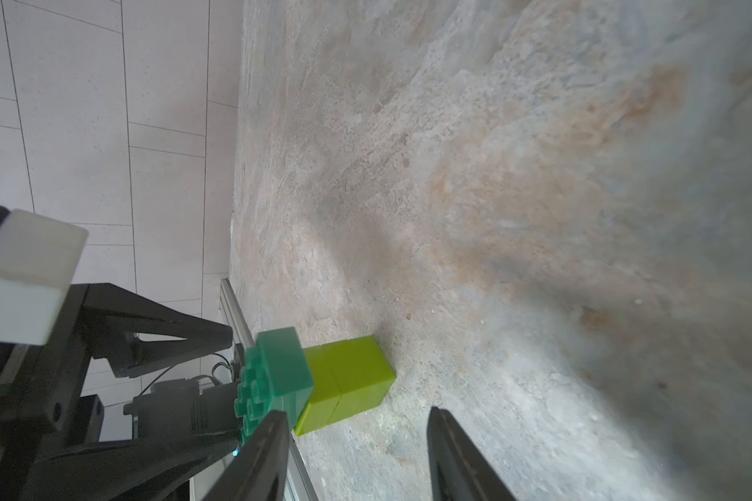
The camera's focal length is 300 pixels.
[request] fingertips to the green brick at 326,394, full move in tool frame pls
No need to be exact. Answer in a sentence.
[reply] In the end effector's own frame, reaching the green brick at 326,394 takes a move of 18 mm left, 54 mm down and 54 mm forward.
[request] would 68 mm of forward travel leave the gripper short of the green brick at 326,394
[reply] No
